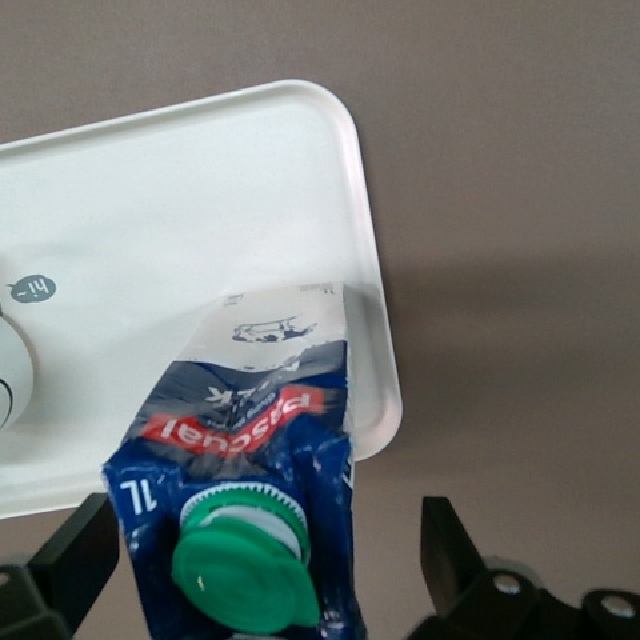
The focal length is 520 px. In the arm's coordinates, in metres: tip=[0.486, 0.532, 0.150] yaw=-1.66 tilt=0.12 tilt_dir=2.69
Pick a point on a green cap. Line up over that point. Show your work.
Green cap: at (242, 552)
Spot straight below the gripper: (274, 509)
Gap right in the picture ~ -0.001 m
Gap up in the picture ~ 0.022 m (measured in the arm's xy plane; from this camera angle, the point appears below the landing spot)
Picture right, in the arm's axes = (cos(yaw), sin(yaw)) = (cos(-1.66), sin(-1.66)) = (-0.089, -0.996)
Picture up, in the arm's axes = (-sin(yaw), cos(yaw)) = (0.996, -0.089)
Move = gap right * picture right + gap up * picture up = -0.001 * (-0.089, -0.996) + 0.022 * (0.996, -0.089) = (0.022, -0.001) m
Target = tip + move = (0.486, 0.532) + (0.022, -0.001) = (0.508, 0.531) m
Distance to move = sqrt(0.022**2 + (-0.001)**2) = 0.022 m
Lined up before the move (within 0.02 m)? 0.022 >= 0.02, so no
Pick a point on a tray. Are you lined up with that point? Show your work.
Tray: at (99, 234)
Spot straight below the gripper: (274, 509)
Gap right in the picture ~ -0.113 m
Gap up in the picture ~ 0.079 m
Picture right, in the arm's axes = (cos(yaw), sin(yaw)) = (cos(-1.66), sin(-1.66)) = (-0.089, -0.996)
Picture up, in the arm's axes = (-sin(yaw), cos(yaw)) = (0.996, -0.089)
Move = gap right * picture right + gap up * picture up = -0.113 * (-0.089, -0.996) + 0.079 * (0.996, -0.089) = (0.089, 0.106) m
Target = tip + move = (0.486, 0.532) + (0.089, 0.106) = (0.575, 0.638) m
Distance to move = sqrt(0.089**2 + 0.106**2) = 0.138 m
Lined up (within 0.02 m)? 0.138 >= 0.02, so no
